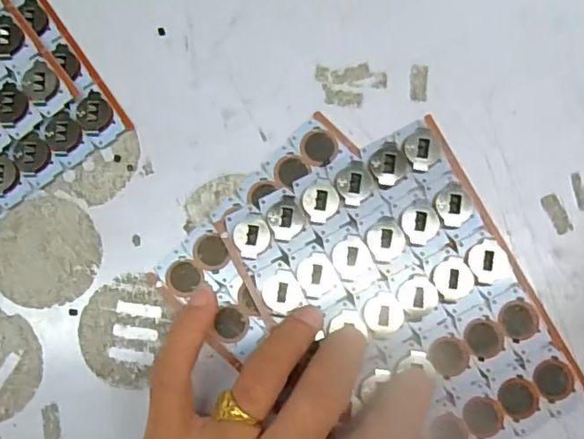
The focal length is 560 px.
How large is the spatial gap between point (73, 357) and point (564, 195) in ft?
0.815

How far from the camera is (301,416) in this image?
20.3 cm

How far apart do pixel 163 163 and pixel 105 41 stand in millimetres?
71

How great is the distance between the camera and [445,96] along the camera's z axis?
0.302 metres

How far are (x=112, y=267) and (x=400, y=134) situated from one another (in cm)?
15.3

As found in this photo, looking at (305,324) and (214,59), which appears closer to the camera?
(305,324)

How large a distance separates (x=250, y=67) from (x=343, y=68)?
0.046 m

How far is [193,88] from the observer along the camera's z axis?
0.941 feet

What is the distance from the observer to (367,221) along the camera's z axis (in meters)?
0.277

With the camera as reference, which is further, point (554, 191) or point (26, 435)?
point (554, 191)

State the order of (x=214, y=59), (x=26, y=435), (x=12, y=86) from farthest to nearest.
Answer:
1. (x=214, y=59)
2. (x=12, y=86)
3. (x=26, y=435)

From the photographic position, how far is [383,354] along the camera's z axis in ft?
0.865

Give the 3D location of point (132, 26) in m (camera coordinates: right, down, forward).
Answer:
(-0.083, -0.098, 0.290)

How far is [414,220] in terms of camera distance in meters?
0.276

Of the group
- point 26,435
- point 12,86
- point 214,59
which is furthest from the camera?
point 214,59

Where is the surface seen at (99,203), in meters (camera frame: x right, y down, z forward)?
(-0.095, -0.008, 0.269)

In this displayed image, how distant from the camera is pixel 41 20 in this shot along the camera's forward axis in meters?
0.282

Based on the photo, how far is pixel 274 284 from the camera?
26.0 cm

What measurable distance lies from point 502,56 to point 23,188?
9.77 inches

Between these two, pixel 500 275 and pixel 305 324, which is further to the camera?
pixel 500 275

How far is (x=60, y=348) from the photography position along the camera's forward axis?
249 mm

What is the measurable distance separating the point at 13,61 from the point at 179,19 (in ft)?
0.282

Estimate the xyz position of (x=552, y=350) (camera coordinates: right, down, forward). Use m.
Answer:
(0.117, 0.061, 0.273)
